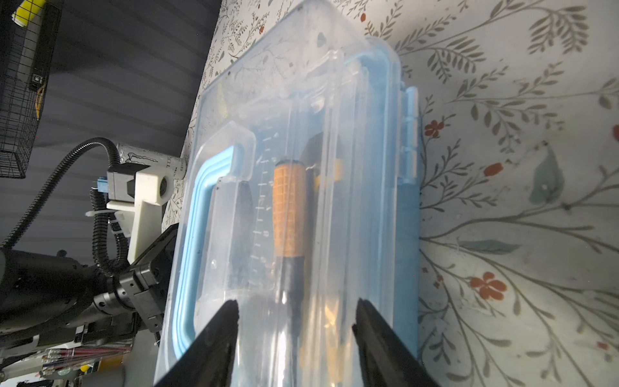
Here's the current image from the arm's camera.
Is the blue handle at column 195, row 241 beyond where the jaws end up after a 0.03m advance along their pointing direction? Yes
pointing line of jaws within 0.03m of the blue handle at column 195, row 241 No
